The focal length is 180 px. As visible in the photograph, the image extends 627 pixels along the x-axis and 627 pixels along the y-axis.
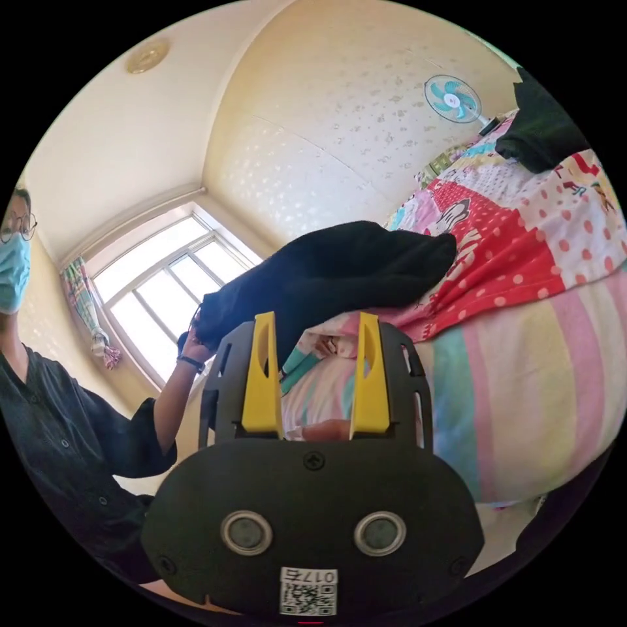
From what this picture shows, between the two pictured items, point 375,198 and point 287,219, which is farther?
point 287,219

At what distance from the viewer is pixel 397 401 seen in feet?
0.215

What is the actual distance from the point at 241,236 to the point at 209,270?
0.674 meters

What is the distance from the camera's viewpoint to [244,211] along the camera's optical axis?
2299 mm

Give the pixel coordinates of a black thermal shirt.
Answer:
(326, 274)

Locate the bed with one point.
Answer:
[522, 366]

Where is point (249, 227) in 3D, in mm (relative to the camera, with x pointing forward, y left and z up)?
(2467, 959, 1397)

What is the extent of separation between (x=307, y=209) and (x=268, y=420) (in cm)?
224.7

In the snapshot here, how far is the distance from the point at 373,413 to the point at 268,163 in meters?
2.496

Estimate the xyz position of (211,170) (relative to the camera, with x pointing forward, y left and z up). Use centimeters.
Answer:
(194.1, 152.7, 225.6)

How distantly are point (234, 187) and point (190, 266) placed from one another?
1274 mm

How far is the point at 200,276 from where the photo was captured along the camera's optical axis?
2092 mm

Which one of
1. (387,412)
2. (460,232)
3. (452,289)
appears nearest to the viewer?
(387,412)

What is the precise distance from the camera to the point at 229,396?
67 millimetres

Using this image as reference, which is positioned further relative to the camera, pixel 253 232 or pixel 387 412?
pixel 253 232

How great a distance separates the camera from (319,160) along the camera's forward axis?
1.420 meters

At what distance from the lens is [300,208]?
1.914 meters

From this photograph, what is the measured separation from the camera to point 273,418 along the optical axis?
0.201 feet

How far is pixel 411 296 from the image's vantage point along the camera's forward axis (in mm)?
176
